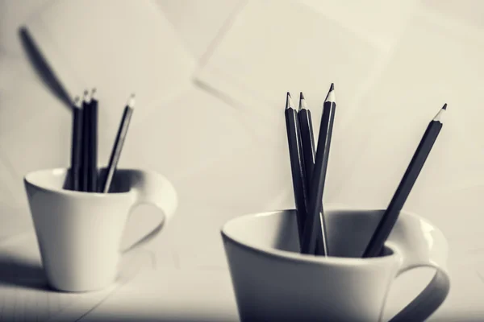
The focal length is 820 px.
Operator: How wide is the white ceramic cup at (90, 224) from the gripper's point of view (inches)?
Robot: I'd put it at 4 inches.
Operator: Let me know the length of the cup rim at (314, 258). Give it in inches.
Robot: Probably 5 inches.
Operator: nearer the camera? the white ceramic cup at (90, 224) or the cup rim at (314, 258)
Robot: The cup rim is nearer.
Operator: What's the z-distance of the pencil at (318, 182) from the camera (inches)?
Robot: The depth is 20 inches.
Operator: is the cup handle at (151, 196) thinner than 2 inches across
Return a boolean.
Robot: True
